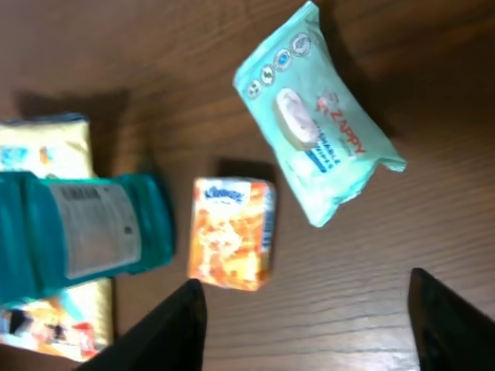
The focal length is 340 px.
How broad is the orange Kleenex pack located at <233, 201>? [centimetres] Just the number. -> 5.7
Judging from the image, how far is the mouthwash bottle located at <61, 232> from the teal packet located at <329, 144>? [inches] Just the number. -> 6.3
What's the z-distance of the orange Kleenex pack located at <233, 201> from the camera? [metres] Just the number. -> 0.236
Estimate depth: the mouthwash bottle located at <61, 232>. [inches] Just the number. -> 7.4
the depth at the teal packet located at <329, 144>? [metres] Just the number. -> 0.202
